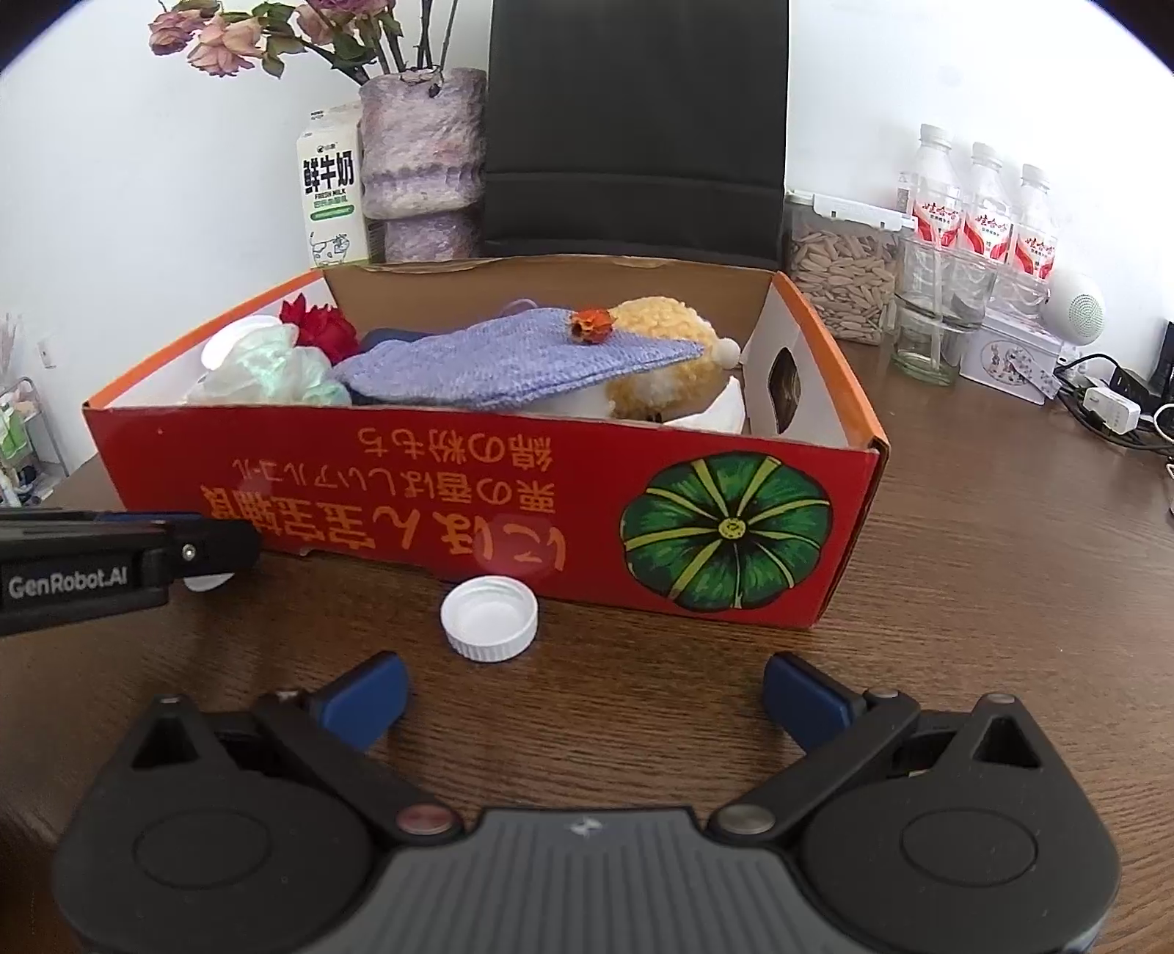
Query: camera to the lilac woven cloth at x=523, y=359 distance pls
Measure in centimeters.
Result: Around 15.8 centimeters.
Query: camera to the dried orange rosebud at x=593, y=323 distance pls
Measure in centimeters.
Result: Around 18.5 centimeters.
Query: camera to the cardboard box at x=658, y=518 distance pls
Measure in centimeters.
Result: Around 14.9 centimeters.
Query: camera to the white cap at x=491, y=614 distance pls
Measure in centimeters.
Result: Around 16.6 centimeters.
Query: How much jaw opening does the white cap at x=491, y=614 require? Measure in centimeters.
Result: Probably around 3.0 centimeters.
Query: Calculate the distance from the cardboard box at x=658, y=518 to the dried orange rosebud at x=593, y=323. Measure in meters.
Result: They're about 0.081 meters apart.
